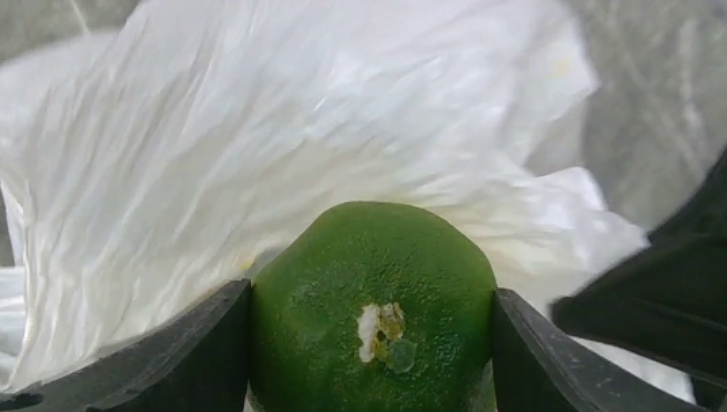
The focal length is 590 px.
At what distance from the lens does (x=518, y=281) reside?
0.229 m

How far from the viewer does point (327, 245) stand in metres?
0.133

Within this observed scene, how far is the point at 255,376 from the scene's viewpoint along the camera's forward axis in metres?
0.134

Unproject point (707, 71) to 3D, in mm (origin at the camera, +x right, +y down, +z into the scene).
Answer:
(280, -110, 461)

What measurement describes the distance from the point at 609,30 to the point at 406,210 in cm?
37.0

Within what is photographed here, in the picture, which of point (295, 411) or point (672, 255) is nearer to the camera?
point (295, 411)

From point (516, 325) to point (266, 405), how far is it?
58 mm

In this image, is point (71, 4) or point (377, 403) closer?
point (377, 403)

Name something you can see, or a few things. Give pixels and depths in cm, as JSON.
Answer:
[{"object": "dark green round fruit", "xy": [370, 348], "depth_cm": 12.2}]

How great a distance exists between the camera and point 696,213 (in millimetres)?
206

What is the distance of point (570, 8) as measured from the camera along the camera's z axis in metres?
0.434

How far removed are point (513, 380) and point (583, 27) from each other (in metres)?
0.381

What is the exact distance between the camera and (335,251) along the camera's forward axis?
131mm

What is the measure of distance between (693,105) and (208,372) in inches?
17.97

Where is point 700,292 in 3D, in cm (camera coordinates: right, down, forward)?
(12.3, 3.1, 20.3)

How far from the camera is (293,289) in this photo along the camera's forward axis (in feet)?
0.426

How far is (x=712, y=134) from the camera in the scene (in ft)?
1.450

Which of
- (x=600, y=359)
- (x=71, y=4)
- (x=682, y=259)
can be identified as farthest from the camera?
(x=71, y=4)
